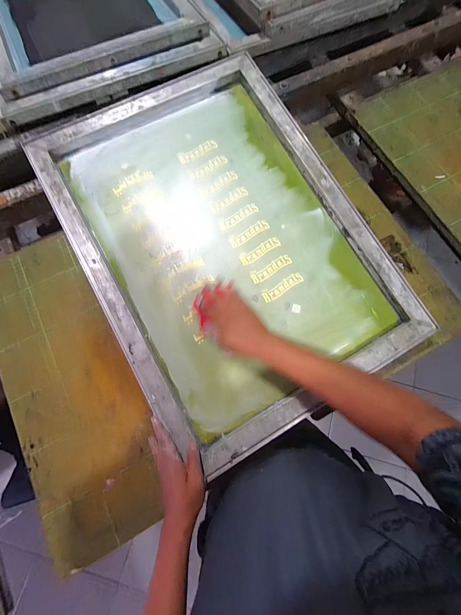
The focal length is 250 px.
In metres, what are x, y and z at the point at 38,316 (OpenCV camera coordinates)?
(-0.384, 0.017, 0.515)

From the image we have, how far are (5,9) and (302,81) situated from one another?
29.95 inches

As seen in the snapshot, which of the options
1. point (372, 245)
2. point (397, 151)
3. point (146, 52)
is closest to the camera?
point (372, 245)

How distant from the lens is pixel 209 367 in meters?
0.47

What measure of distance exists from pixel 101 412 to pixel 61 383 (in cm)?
9.6

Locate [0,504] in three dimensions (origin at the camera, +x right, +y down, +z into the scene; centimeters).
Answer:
(-83.6, 71.5, 95.2)

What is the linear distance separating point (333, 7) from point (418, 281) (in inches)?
27.83

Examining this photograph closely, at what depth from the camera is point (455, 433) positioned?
0.26 meters

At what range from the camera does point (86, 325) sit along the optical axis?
0.51m

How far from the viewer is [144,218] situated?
510 millimetres

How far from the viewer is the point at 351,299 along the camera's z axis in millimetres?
498

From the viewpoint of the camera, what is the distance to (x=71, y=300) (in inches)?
20.61

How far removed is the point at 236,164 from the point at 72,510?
0.71m

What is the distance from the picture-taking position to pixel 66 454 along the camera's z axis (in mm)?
459

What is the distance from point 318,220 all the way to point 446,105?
0.50m

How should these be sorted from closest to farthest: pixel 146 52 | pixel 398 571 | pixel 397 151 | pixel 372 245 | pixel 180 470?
pixel 398 571 → pixel 180 470 → pixel 372 245 → pixel 146 52 → pixel 397 151

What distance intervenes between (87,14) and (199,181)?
0.58 metres

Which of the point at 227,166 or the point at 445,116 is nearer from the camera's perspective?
the point at 227,166

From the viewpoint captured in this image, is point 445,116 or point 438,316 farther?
point 445,116

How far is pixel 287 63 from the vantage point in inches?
25.70

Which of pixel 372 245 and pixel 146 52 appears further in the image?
pixel 146 52

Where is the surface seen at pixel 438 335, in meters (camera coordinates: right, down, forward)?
(0.419, 0.055, 0.507)

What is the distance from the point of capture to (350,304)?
496mm
